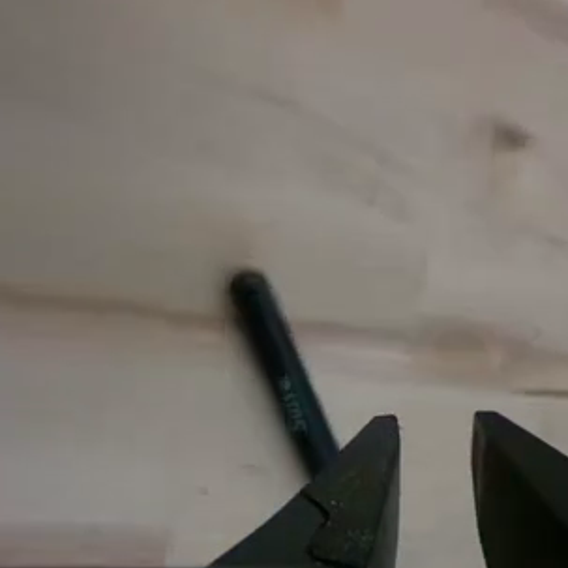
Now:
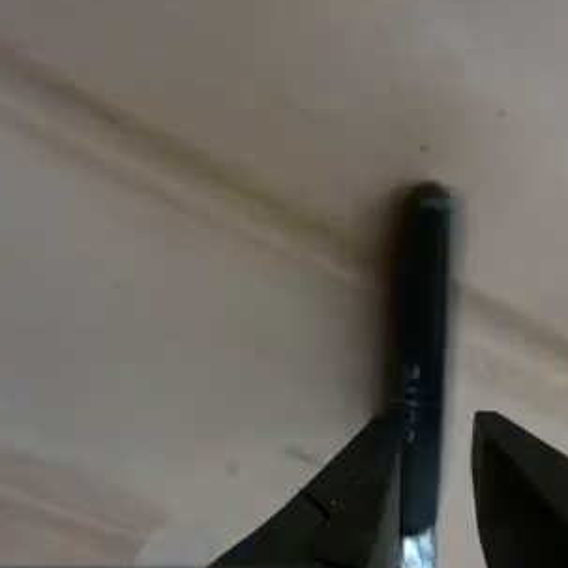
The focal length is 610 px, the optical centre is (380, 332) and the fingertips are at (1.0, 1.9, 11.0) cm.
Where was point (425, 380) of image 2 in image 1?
[295, 386]
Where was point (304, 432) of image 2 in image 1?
[242, 450]
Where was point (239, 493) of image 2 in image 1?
[216, 508]
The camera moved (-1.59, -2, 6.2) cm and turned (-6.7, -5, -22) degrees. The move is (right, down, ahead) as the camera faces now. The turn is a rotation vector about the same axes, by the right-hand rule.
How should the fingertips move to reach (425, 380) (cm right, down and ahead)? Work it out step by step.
Match in image 1: (295, 386)
Lens distortion: small
With the camera's turn undone = (295, 386) rotated by (6.7, 5, 22) degrees = (347, 291)
Parallax in y = 291 - 380 = -89 px
Pixels from centre = 291 - 332 = -41 px
Depth = (focal length × move down - pixels from centre × move ahead) / parallax = (610 × (-2) - (-41) × 6.2) / (-89) = (-1220 - (-254.2)) / (-89) = -965.8 / (-89) = 10.9 cm
Right of the camera = (x - centre x) × depth / focal length = (425 - 380) × 10.9 / 610 = 0.8 cm
Down from the camera = (y - centre y) × depth / focal length = (380 - 332) × 10.9 / 610 = 0.9 cm
From the fingertips = (right, down, depth) - fingertips = (0.8, 0.9, 10.9) - (1.0, 1.9, 11.0) = (-0.2, -1.0, -0.1) cm
If I closed now, would that point be between the fingertips? maybe
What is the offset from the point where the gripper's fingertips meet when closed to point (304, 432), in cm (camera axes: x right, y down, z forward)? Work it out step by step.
Match in image 1: (242, 450)
Lens distortion: small
With the camera's turn undone = (242, 450) rotated by (6.7, 5, 22) degrees = (277, 329)
Parallax in y = 329 - 432 = -103 px
Pixels from centre = 329 - 332 = -3 px
Depth = (focal length × move down - pixels from centre × move ahead) / parallax = (610 × (-2) - (-3) × 6.2) / (-103) = (-1220 - (-18.6)) / (-103) = -1201.4 / (-103) = 11.7 cm
Right of the camera = (x - centre x) × depth / focal length = (304 - 380) × 11.7 / 610 = -1.5 cm
Down from the camera = (y - centre y) × depth / focal length = (432 - 332) × 11.7 / 610 = 1.9 cm
From the fingertips = (right, down, depth) - fingertips = (-1.5, 1.9, 11.7) - (1.0, 1.9, 11.0) = (-2.5, 0.0, 0.7) cm
If I closed now, would that point be between the fingertips? maybe
